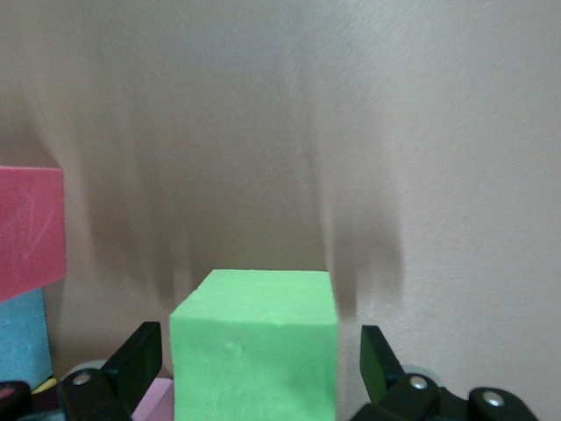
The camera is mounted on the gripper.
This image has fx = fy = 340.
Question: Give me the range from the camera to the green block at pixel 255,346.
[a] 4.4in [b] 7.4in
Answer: [a]

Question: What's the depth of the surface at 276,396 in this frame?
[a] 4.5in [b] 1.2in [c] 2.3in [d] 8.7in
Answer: [a]

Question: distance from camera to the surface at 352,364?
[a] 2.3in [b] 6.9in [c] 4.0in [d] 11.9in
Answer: [b]

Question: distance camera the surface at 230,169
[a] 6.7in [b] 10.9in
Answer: [a]

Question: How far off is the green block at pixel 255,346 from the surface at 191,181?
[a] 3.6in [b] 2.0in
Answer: [a]

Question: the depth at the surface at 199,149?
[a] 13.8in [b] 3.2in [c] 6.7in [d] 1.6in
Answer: [c]

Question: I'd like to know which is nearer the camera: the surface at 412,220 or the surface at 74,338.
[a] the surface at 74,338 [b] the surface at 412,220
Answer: [b]

